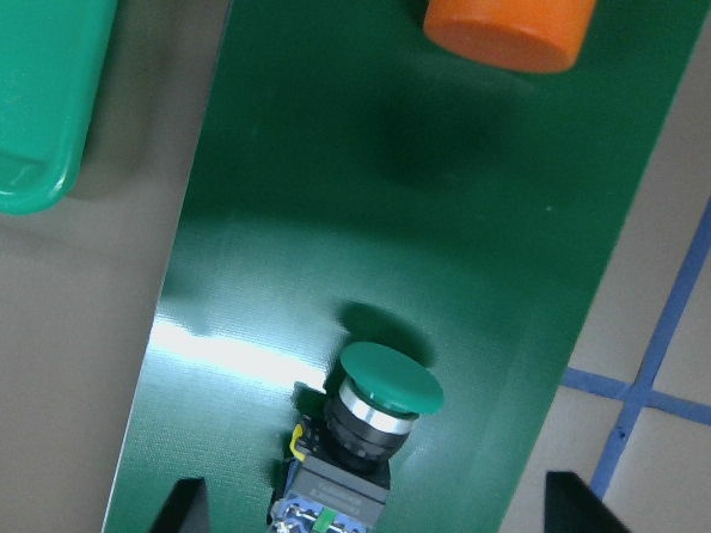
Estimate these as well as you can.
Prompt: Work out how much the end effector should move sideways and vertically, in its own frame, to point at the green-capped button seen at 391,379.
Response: 0.008 m right, 0.024 m up.

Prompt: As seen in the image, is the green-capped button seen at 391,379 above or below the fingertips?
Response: Above.

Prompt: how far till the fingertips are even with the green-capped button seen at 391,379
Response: 0.026 m forward.

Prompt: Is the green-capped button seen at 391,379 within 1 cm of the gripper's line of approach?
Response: no

